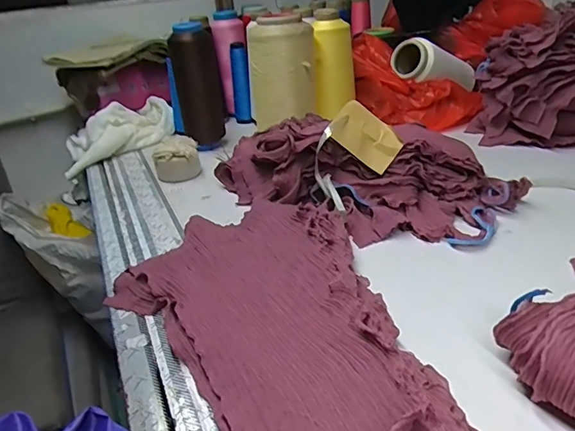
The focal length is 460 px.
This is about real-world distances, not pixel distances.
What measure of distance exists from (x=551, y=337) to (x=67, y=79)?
109.2cm

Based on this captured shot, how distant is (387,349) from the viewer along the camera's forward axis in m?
0.348

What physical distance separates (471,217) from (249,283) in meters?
0.294

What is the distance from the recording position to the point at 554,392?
1.034 feet

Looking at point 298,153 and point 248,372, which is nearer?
point 248,372

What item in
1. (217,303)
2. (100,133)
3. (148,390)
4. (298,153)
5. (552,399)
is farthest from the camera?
(100,133)

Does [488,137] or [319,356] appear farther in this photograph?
[488,137]

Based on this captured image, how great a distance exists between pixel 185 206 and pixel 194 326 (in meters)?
0.327

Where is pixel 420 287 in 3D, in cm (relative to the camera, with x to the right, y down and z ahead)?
(13.8, 7.5, 47.8)

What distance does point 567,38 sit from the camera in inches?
28.77

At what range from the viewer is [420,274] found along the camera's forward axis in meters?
0.500

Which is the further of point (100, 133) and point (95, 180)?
point (100, 133)

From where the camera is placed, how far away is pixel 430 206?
59.7cm

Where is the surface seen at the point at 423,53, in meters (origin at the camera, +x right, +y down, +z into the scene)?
(0.267, -0.318, 0.904)

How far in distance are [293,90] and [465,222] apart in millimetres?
381

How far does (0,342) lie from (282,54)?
110.0cm

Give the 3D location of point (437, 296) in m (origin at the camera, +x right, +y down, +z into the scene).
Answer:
(0.152, 0.082, 0.467)

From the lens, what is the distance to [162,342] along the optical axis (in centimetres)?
43.5

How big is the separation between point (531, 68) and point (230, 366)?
0.671 meters

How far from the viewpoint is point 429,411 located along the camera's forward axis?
12.39 inches

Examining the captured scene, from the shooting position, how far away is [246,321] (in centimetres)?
41.4

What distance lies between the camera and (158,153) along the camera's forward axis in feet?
2.572

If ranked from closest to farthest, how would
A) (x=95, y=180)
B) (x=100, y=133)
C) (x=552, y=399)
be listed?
(x=552, y=399) < (x=95, y=180) < (x=100, y=133)
